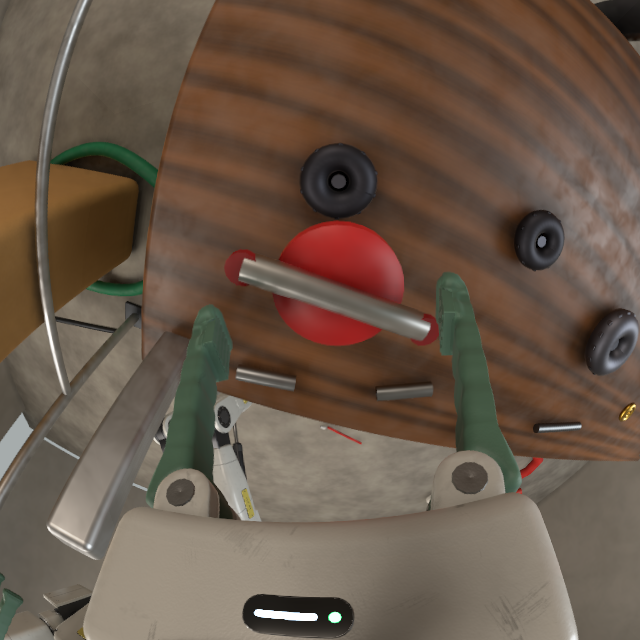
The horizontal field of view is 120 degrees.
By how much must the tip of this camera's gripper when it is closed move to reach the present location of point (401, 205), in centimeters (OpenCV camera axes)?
(7.2, -10.3, 9.0)

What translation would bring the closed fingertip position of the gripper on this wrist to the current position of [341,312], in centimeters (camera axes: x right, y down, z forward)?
(0.8, 0.0, 0.9)

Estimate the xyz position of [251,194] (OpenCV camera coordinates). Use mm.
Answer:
(-64, -118, 265)

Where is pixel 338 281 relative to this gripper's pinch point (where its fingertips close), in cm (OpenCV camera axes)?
(0.6, -1.9, 0.8)

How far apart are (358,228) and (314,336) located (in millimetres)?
79

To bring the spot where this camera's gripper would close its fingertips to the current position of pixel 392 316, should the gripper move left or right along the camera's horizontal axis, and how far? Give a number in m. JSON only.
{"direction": "right", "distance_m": 0.040}

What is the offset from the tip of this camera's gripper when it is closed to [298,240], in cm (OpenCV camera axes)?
(-1.8, -4.3, 0.4)

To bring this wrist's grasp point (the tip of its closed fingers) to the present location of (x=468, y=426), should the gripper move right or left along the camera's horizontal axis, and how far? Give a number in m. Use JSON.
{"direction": "right", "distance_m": 0.038}

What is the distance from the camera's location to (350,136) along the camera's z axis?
0.772ft

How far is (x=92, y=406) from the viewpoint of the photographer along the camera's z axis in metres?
1.634

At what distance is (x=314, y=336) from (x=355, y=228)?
0.257 ft

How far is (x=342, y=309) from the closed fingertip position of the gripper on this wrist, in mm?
11

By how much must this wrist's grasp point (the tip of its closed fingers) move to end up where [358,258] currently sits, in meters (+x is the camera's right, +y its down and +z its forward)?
(0.018, -0.032, 0.002)

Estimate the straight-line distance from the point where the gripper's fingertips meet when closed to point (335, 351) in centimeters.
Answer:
18.2

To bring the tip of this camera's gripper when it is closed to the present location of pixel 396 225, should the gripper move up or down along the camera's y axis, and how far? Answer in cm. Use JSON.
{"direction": "up", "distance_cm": 8.6}

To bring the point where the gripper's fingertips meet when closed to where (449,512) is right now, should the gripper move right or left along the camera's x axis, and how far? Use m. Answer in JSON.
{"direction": "right", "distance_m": 0.020}

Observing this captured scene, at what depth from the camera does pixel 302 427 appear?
158.2cm

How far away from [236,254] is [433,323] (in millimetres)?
131

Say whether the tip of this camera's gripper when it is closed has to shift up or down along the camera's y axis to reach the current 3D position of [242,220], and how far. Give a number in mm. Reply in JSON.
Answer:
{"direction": "up", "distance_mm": 91}

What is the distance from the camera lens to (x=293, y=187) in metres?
0.261
